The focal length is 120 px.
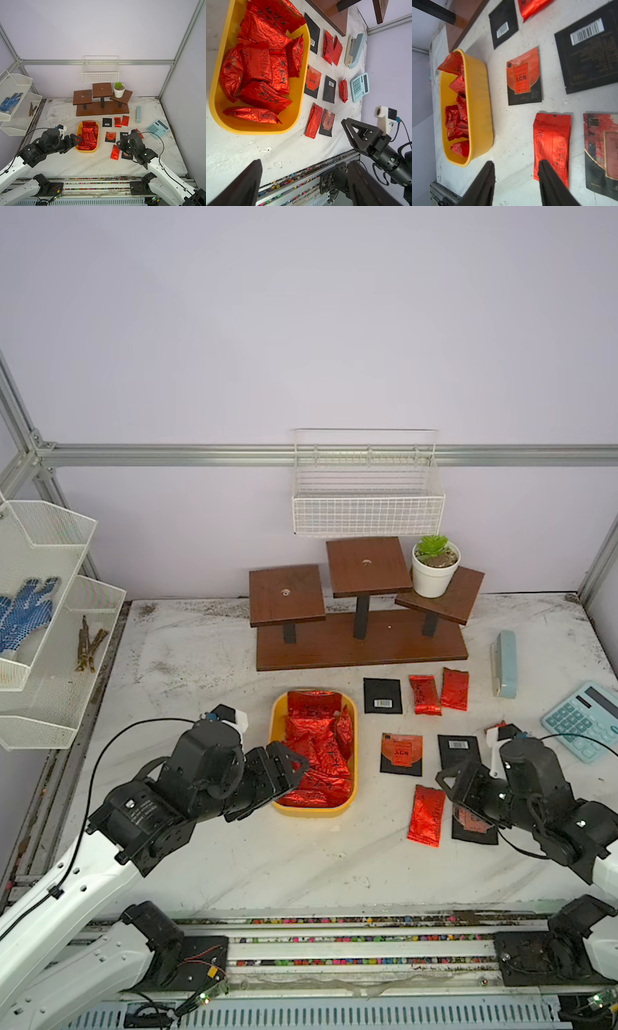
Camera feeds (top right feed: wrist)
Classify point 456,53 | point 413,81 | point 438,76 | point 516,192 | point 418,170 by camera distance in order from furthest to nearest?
point 413,81 → point 418,170 → point 438,76 → point 456,53 → point 516,192

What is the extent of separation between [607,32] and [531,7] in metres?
0.118

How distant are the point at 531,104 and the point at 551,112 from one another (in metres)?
0.040

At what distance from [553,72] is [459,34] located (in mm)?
347

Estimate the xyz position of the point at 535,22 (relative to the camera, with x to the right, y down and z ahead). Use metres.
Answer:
(0.036, -0.132, 0.201)

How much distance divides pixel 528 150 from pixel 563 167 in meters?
0.066

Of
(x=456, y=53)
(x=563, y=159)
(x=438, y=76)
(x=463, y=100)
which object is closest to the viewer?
(x=563, y=159)

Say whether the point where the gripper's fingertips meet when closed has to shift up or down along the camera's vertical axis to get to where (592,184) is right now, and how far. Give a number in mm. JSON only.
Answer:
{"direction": "down", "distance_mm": 46}

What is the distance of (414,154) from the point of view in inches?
24.04

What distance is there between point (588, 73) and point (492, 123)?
218 millimetres

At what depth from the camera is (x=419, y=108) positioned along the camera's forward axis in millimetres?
662

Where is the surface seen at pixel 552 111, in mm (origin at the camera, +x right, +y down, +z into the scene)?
(59, 13, 183)

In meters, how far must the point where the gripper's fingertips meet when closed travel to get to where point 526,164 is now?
0.133

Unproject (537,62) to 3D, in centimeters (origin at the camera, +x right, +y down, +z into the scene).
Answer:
(3.9, -6.4, 19.4)

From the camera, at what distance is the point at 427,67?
0.733m

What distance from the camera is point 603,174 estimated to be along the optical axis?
0.138m

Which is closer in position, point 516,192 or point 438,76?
point 516,192

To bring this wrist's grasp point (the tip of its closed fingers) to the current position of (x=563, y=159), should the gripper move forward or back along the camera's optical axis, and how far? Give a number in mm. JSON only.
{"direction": "forward", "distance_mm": 63}

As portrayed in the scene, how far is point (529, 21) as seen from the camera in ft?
0.686

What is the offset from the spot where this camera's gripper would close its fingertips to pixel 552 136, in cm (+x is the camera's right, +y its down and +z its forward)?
(5.2, -0.4, 7.1)

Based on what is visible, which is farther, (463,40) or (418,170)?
(418,170)

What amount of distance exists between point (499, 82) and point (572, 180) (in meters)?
0.212

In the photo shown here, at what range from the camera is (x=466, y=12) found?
33.5 centimetres

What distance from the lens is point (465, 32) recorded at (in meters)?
0.363

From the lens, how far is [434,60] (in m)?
0.603

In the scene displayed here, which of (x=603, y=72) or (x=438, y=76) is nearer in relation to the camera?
(x=603, y=72)

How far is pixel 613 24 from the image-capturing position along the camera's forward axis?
13.0 centimetres
